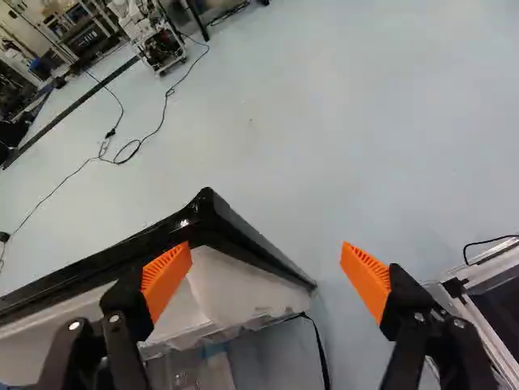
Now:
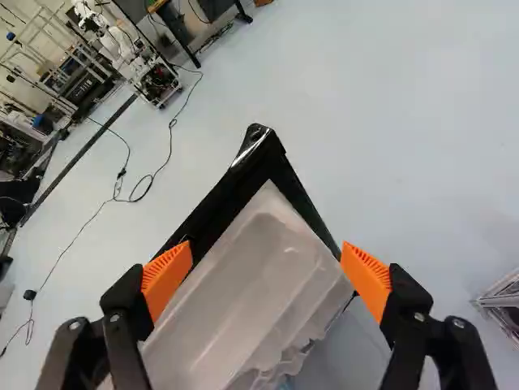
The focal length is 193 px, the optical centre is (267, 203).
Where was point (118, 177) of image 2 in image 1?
[107, 136]
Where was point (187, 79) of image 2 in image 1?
[193, 50]
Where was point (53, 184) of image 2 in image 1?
[42, 133]
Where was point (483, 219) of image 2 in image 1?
[418, 232]
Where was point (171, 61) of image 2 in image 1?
[179, 29]
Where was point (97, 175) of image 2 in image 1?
[87, 131]
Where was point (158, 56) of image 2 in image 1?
[167, 21]
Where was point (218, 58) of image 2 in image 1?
[227, 35]
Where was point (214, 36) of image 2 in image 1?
[228, 11]
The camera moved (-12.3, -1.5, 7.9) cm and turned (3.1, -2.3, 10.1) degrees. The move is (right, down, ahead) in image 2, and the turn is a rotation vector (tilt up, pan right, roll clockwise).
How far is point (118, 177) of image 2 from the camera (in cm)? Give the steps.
Match in image 1: (107, 136)
Lens distortion: small
Corrected for the turn = (107, 136) rotated by (-3.1, 2.3, -10.1) degrees = (114, 176)
Disparity in x = 114 − 118 = -4 px, too small to triangulate
Depth ≈ 223.2 cm
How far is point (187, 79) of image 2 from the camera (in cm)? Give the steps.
Match in image 1: (193, 50)
Lens distortion: small
Corrected for the turn = (193, 50) rotated by (-3.1, 2.3, -10.1) degrees = (181, 82)
Disparity in x = 181 − 187 = -6 px, too small to triangulate
Depth ≈ 260.6 cm
